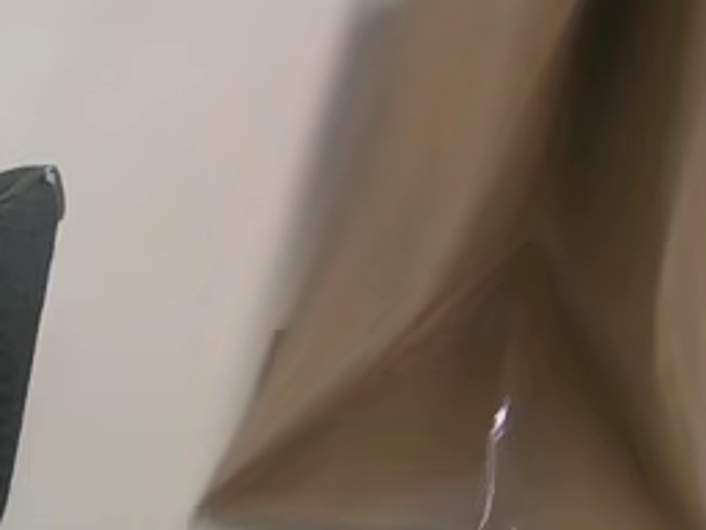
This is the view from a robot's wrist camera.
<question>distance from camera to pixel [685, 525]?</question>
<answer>21.1 cm.</answer>
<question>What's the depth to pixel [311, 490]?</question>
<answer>21.8 cm.</answer>
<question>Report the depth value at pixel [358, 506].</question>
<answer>21.6 cm.</answer>
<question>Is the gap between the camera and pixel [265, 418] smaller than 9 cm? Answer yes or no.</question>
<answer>No.</answer>
